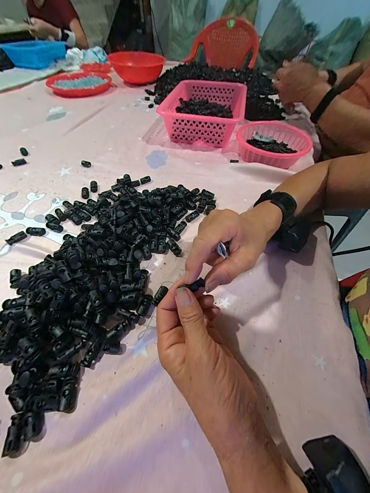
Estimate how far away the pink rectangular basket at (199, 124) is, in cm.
53.0
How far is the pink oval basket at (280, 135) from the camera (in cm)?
44.4
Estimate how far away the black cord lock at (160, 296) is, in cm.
23.9
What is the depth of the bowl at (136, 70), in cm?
82.6
